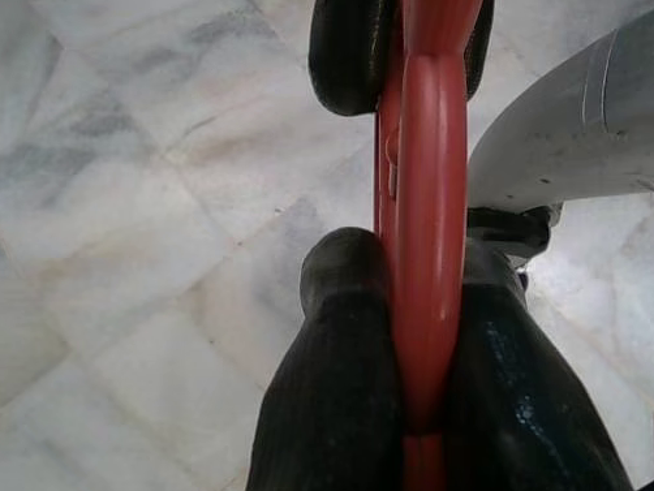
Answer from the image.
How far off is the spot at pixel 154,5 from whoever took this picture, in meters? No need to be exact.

0.93

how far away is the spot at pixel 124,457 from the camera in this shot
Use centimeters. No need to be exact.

76

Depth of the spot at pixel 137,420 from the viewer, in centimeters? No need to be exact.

77

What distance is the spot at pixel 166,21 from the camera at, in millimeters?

921

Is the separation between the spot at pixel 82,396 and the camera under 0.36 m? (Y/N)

N

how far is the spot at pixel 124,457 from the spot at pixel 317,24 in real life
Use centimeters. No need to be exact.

79

